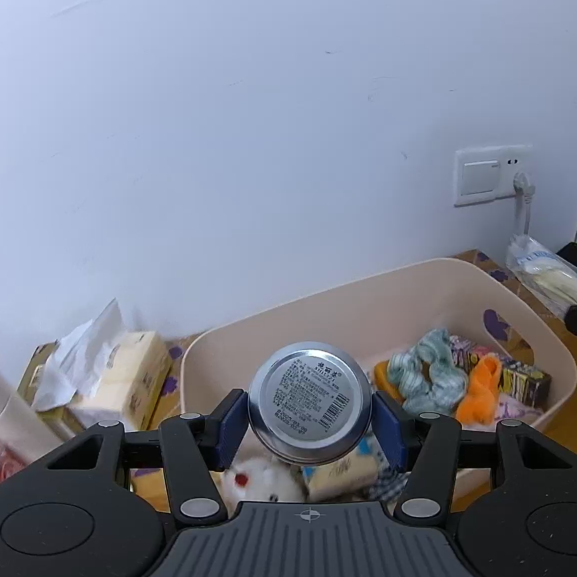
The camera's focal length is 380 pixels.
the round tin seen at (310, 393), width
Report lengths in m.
0.042 m
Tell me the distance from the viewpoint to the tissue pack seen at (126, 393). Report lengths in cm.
35.0 cm
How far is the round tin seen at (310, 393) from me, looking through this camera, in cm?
12.6 cm
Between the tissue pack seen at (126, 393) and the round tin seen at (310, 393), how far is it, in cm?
30.5 cm
